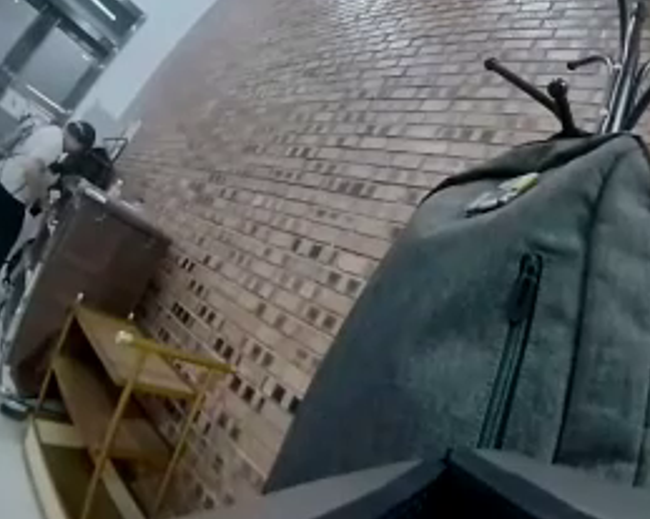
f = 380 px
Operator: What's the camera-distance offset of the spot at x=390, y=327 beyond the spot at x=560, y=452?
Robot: By about 109 mm.
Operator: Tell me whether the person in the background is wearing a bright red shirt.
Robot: No, the person's top is white or pale.
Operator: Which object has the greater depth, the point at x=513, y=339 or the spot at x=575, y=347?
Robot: The point at x=513, y=339 is further.
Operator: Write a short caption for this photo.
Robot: A tilted view of a room with a brick wall, a grey fabric bag up close and a person leaning over in the background.
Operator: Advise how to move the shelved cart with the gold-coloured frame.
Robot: Hold it by its sturdy frame and move it slowly, keeping it level so it doesn't tip.
